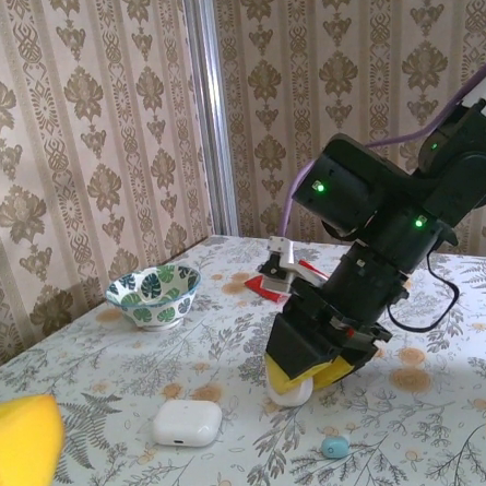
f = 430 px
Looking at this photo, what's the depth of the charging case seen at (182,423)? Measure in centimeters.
I'd say 36.4 cm.
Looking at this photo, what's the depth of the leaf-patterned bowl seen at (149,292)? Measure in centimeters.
I'd say 60.0 cm.
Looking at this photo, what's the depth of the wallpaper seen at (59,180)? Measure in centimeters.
I'd say 57.7 cm.
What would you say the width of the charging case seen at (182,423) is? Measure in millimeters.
Close to 39 mm.
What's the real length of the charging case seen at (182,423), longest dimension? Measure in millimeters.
close to 58 mm
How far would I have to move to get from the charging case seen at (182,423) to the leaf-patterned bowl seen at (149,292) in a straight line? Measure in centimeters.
Best guess: 27.0 cm.
